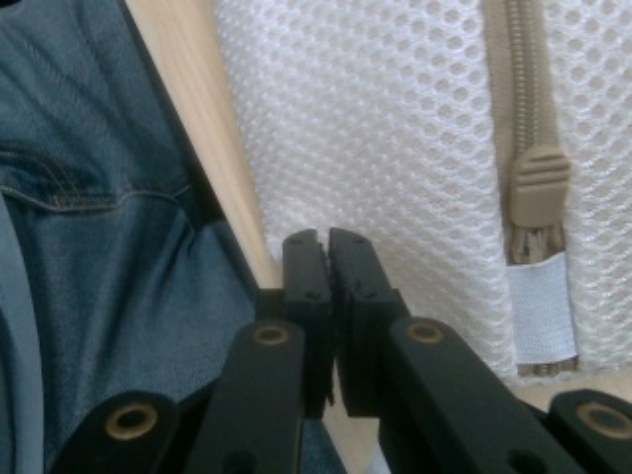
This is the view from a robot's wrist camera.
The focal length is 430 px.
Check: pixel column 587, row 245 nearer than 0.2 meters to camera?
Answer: yes
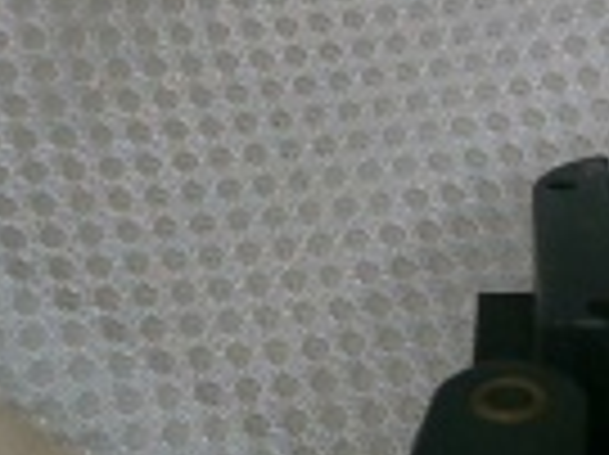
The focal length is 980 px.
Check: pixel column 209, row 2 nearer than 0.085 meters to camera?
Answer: no
